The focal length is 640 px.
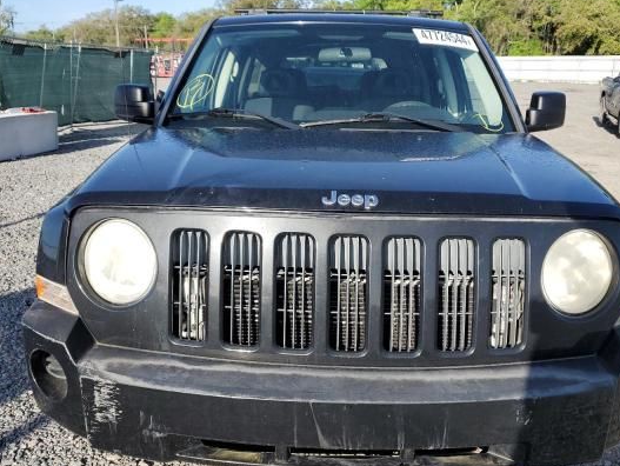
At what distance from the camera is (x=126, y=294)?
2.02 m

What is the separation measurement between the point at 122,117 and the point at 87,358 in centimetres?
189

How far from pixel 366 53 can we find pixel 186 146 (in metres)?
1.37

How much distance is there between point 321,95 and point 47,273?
165 cm

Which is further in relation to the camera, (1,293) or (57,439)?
(1,293)

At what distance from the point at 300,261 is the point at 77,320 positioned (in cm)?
76

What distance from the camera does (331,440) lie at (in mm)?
1888

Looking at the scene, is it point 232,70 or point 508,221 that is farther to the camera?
point 232,70

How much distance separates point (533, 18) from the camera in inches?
2292

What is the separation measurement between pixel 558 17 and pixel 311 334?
58.9 meters

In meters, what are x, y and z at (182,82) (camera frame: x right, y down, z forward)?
(-0.66, -0.78, 3.35)

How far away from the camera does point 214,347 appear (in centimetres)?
197

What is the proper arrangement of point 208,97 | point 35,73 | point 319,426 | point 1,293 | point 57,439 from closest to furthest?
1. point 319,426
2. point 57,439
3. point 208,97
4. point 1,293
5. point 35,73

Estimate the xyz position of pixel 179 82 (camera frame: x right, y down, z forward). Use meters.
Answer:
(-0.68, -0.78, 3.33)

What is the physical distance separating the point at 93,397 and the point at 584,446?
4.98ft

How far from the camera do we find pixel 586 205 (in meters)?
1.99

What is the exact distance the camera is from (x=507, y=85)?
3326 mm

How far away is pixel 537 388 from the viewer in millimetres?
1892

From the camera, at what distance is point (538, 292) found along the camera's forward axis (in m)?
1.95

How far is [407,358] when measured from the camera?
6.42ft

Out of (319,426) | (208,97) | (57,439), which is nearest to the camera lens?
(319,426)

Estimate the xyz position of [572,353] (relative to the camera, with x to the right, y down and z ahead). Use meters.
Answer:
(0.83, 0.38, 2.01)
